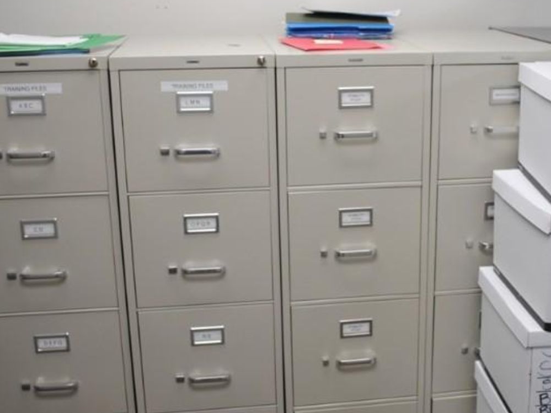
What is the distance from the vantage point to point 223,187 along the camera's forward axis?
205cm

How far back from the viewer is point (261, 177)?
6.69 ft

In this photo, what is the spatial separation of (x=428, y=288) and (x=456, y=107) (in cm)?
52

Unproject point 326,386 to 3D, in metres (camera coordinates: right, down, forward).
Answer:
(0.15, 0.52, 2.20)

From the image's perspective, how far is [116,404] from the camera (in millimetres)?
2191

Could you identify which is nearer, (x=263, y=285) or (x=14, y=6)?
(x=263, y=285)

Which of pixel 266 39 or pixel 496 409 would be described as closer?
pixel 496 409

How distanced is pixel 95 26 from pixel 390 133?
3.57 ft

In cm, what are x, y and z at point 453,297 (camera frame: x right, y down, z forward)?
(51, 26, 217)

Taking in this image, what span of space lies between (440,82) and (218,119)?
0.59 m

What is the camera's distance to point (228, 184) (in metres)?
2.04

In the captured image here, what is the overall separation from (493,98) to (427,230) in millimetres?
402

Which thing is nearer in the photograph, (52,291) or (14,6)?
(52,291)

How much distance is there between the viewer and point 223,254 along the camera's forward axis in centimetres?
209

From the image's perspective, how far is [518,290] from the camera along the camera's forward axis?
190 centimetres

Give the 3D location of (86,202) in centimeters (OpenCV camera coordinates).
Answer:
(-48, -1, 205)

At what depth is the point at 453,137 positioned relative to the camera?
80.6 inches

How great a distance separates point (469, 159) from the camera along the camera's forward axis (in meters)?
2.06

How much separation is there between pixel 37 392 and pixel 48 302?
10.4 inches

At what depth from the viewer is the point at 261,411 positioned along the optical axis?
87.0 inches

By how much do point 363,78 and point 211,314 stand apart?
0.76 meters
